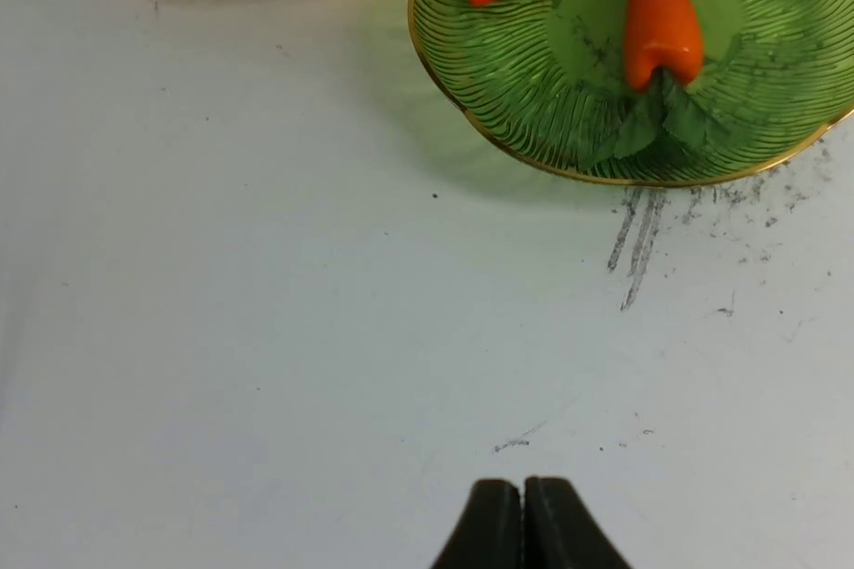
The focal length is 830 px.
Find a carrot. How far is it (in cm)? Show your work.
Pixel: (663, 34)
Opposite edges: (624, 34), (701, 34)
Size in the image = 701 - 624 = 77 px
Real size: about 3.8 cm
Depth = focal length * real size / size in the image = 830 * 3.8 / 77 = 41.0 cm
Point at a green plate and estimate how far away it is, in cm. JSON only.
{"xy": [802, 34], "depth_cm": 44.7}
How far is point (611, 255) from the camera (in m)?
0.42
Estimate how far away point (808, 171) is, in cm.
42.4
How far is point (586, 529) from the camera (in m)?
0.10
